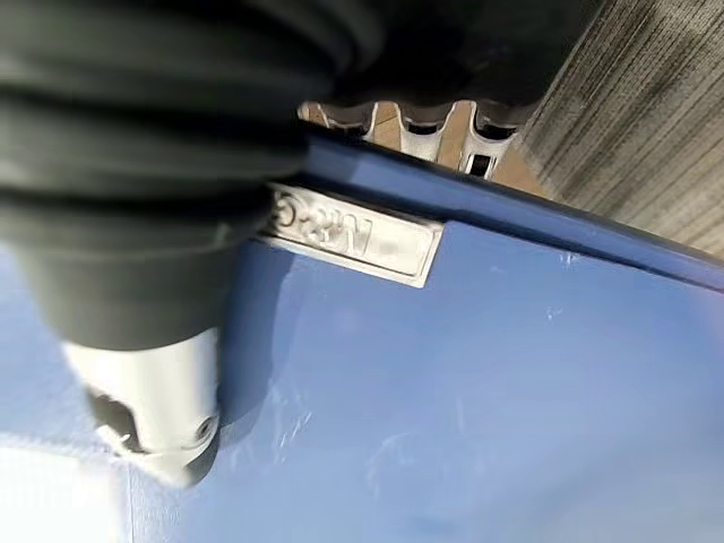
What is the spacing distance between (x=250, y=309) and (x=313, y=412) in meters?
0.04

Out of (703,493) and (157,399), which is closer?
(157,399)

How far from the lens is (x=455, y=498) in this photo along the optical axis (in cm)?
13.7

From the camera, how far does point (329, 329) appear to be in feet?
0.34

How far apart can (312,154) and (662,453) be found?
0.527 feet

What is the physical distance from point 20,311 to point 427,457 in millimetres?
132

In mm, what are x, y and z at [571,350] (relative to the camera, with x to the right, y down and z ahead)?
(70, 19, 112)

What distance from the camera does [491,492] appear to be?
0.451 ft

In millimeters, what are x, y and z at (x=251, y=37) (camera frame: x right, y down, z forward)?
(-12, -33, 47)

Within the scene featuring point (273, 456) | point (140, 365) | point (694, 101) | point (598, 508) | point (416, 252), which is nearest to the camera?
point (140, 365)

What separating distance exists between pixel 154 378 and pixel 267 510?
0.08 metres

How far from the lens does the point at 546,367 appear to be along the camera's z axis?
0.11 metres

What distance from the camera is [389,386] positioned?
0.362ft

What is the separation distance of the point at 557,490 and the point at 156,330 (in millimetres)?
156

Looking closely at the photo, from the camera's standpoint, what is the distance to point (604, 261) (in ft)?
0.32

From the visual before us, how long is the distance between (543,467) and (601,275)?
0.08m

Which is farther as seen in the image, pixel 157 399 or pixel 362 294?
pixel 362 294

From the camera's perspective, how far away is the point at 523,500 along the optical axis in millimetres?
141

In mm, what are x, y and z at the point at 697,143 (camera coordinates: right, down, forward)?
(553, -229, 556)

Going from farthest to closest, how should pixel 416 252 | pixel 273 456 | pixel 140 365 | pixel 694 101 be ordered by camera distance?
pixel 694 101, pixel 273 456, pixel 416 252, pixel 140 365

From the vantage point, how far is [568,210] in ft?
0.32

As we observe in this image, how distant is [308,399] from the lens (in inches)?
4.35

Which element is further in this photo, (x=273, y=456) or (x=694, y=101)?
(x=694, y=101)
